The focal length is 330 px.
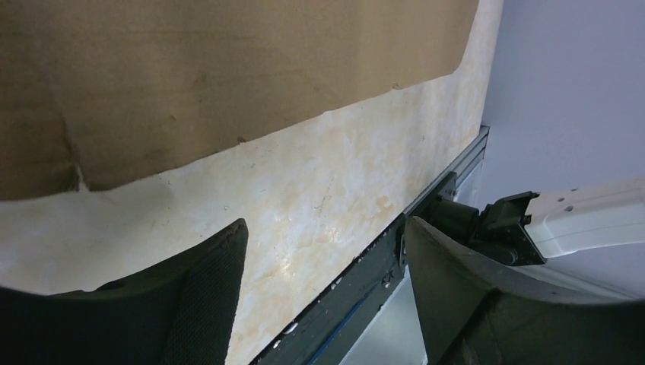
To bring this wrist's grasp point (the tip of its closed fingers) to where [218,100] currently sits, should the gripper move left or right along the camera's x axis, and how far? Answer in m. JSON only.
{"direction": "left", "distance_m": 0.032}

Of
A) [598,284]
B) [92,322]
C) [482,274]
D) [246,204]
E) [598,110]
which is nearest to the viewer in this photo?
[92,322]

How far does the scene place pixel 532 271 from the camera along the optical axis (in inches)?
27.47

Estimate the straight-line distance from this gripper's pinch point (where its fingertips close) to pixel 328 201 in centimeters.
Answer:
12.1

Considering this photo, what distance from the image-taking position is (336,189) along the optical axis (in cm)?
27.6

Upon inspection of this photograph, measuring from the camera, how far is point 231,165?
18.1 cm

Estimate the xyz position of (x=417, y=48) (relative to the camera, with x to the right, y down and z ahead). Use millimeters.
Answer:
(52, -78, 190)

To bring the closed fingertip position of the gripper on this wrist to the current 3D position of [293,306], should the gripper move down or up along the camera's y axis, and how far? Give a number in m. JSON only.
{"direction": "down", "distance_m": 0.084}

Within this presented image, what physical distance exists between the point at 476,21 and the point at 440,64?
0.285 metres

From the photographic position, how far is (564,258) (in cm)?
69.1

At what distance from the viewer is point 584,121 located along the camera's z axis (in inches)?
22.87

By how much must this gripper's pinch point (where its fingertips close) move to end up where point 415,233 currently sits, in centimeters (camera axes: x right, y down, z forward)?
(3.5, 0.1, -1.9)

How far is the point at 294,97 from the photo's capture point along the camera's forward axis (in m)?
0.120

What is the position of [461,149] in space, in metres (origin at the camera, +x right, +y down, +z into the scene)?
(0.229, -0.057, 0.563)

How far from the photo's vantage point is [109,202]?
0.444ft

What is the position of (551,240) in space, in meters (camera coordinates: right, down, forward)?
(0.250, 0.065, 0.364)

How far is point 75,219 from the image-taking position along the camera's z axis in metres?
0.127

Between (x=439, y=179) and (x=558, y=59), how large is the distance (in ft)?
1.044

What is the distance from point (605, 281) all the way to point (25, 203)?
88.7 cm

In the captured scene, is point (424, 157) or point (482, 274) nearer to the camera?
point (482, 274)

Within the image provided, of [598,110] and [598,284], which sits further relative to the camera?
[598,284]

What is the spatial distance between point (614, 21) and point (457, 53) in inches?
17.82

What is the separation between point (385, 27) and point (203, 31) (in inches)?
3.84

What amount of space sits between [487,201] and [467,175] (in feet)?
0.519

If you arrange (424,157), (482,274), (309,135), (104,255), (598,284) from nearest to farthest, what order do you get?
(482,274), (104,255), (309,135), (424,157), (598,284)

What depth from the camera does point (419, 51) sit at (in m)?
0.194
